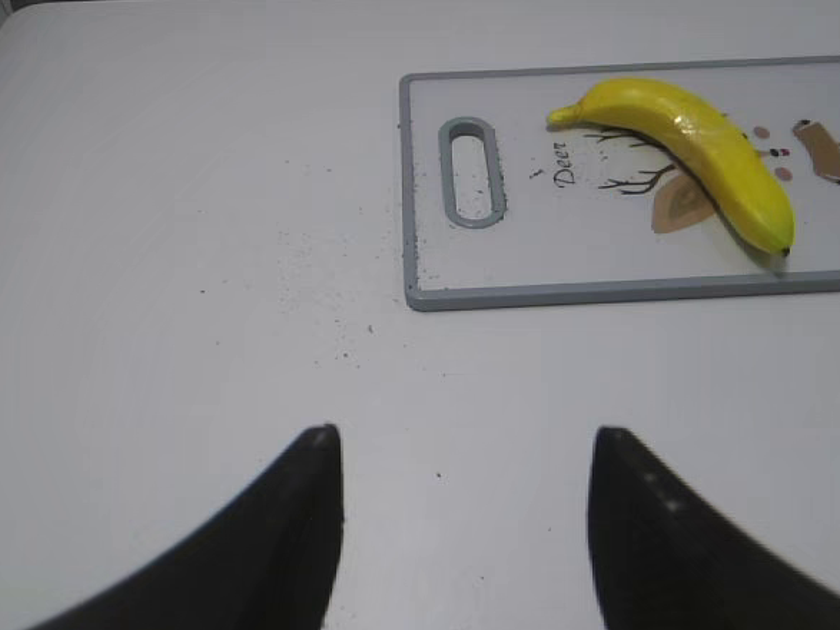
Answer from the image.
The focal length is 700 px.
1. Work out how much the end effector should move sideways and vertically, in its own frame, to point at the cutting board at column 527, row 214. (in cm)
Right: 4.4 centimeters and down: 3.8 centimeters
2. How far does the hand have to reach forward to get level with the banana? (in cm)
35.6 centimeters
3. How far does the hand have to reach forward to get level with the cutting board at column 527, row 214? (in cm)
34.4 centimeters
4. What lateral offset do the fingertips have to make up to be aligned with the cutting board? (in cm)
Right: 4.4 centimeters
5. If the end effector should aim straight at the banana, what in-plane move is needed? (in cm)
Right: 15.2 centimeters and up: 1.0 centimeters
